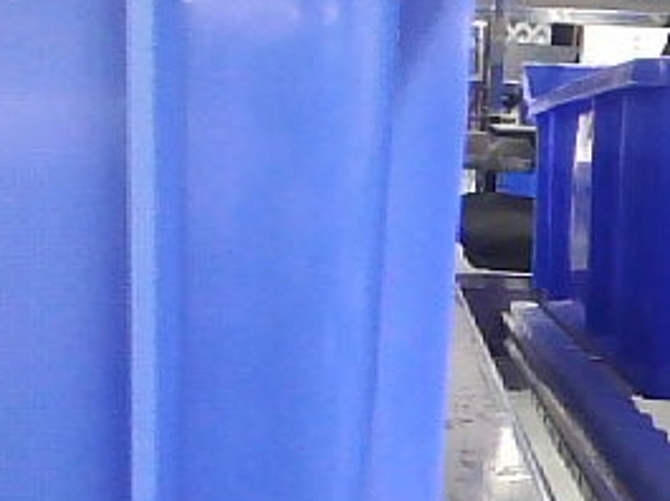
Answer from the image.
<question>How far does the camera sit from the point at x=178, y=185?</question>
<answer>Roughly 17.3 centimetres.</answer>
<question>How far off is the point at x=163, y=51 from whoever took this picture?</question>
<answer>Roughly 16.6 centimetres.</answer>
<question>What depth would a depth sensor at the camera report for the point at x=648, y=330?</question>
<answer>Roughly 66.2 centimetres.</answer>
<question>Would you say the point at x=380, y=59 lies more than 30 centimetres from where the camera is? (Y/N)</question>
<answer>N.</answer>
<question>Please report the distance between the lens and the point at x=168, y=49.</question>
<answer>Roughly 16.7 centimetres.</answer>
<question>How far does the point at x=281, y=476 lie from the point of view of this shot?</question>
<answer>Roughly 18.4 centimetres.</answer>
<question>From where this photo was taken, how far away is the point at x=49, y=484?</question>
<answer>Roughly 19.2 centimetres.</answer>
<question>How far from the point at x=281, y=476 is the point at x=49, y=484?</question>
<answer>Roughly 3.7 centimetres.</answer>
